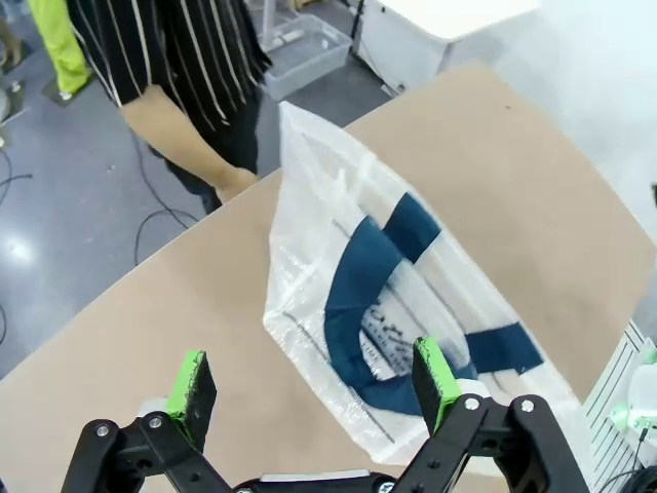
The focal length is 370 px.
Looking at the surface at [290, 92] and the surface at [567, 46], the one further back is the surface at [290, 92].
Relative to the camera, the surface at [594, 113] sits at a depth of 104.9 centimeters.
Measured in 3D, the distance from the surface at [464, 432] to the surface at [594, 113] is 145.9 centimeters.
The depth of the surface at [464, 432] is 8.3 centimeters.
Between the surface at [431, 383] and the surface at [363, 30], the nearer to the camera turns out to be the surface at [431, 383].
